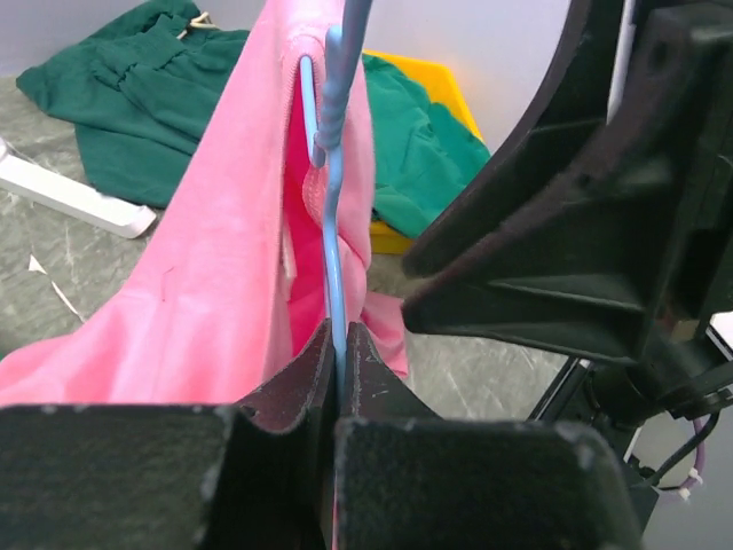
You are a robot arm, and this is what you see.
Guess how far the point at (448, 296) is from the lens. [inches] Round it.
Roughly 6 inches.

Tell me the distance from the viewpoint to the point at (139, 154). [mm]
Depth: 502 millimeters.

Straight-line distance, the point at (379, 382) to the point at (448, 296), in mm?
~69 millimeters

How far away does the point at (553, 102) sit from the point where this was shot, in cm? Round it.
15 centimeters, roughly.

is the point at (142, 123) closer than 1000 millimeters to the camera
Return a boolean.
true

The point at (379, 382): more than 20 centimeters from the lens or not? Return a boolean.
false

